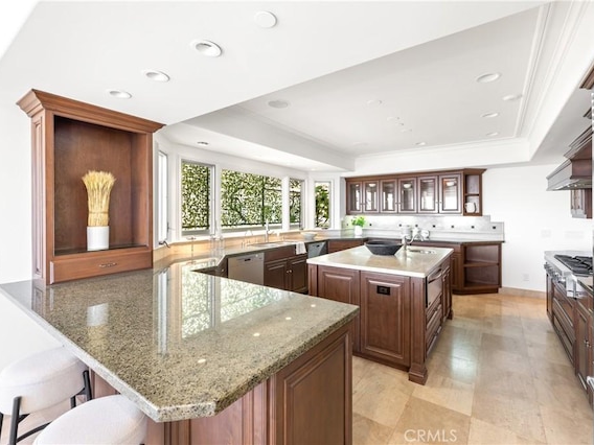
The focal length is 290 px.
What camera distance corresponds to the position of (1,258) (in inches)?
82.4

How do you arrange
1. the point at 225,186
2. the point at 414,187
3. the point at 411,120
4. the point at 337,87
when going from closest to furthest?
1. the point at 337,87
2. the point at 411,120
3. the point at 225,186
4. the point at 414,187

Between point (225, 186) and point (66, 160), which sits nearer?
point (66, 160)

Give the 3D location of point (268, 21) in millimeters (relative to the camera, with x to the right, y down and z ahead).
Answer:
(-118, -852, 1251)

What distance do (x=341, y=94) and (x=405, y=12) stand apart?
1.76 meters

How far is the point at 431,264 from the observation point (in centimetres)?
272

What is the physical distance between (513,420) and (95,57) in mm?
3333

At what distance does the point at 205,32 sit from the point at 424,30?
0.99 meters

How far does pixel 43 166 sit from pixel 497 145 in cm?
555

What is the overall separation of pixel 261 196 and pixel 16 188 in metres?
3.46

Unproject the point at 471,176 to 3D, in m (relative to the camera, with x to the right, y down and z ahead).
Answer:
(3.27, -0.87, 5.32)

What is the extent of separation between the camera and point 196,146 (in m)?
3.98

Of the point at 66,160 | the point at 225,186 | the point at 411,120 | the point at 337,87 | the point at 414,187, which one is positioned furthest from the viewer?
the point at 414,187

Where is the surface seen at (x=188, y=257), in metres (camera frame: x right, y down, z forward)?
(-1.31, 0.43, 3.65)

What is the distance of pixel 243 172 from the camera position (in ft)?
16.0

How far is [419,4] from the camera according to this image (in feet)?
3.74

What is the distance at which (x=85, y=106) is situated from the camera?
82.3 inches

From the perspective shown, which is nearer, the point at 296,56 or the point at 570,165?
the point at 296,56

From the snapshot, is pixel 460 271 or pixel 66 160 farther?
pixel 460 271

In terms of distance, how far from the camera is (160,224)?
3601 millimetres

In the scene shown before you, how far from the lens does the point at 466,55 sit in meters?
2.13

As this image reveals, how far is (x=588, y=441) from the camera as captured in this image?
1.72 metres

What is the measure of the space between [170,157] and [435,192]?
4.56 metres
